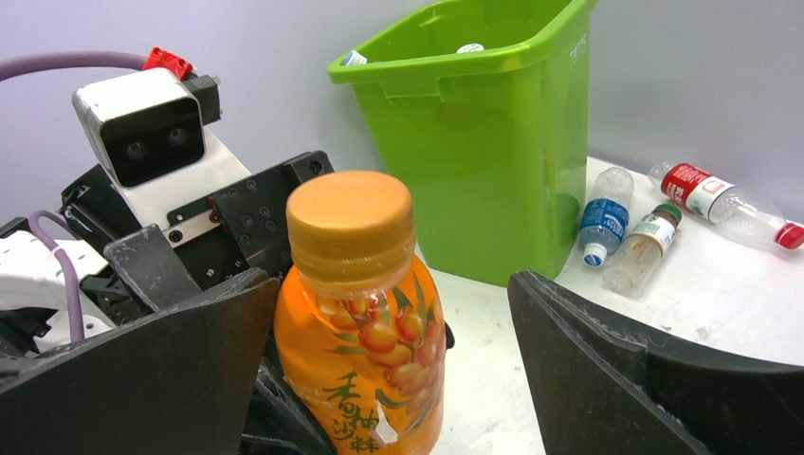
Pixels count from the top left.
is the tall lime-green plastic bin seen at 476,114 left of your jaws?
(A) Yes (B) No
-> B
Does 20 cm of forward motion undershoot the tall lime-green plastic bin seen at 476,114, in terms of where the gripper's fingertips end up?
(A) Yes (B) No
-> A
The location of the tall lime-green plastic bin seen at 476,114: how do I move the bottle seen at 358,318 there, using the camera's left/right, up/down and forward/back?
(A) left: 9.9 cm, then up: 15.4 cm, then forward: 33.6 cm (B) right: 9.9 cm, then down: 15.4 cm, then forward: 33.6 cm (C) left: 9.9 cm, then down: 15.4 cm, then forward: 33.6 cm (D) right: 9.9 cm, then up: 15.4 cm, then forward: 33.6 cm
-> D
